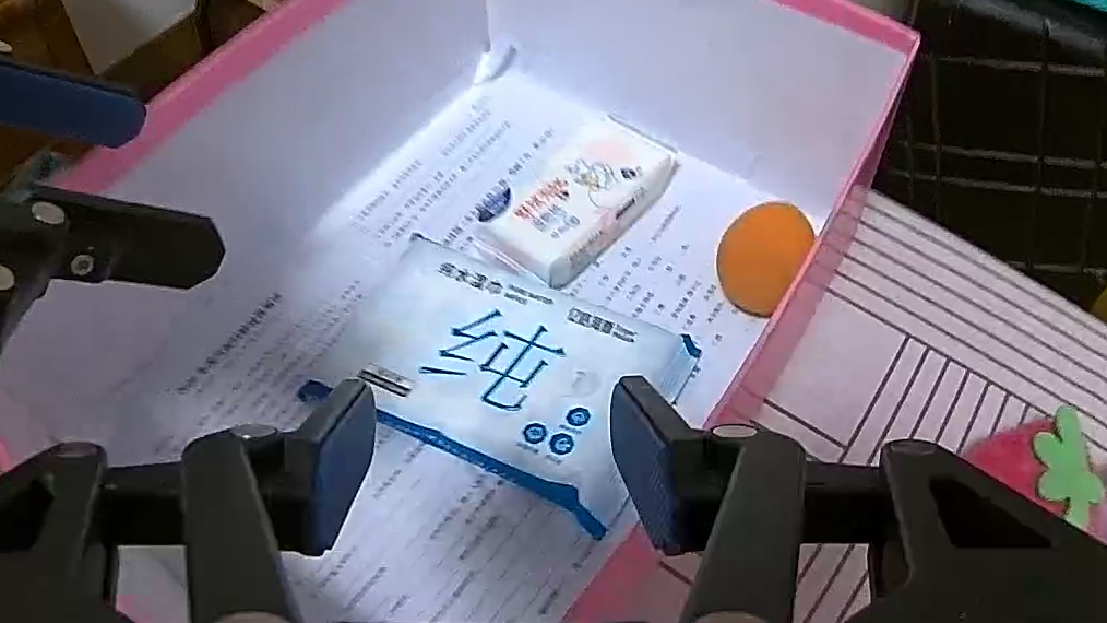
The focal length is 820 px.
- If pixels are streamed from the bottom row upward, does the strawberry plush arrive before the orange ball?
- yes
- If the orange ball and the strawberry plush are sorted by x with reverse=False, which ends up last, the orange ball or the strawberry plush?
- the strawberry plush
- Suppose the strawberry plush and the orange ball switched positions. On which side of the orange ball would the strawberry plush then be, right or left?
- left
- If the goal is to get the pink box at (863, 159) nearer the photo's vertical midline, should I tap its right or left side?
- right
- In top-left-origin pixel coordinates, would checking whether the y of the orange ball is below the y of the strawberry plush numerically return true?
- yes
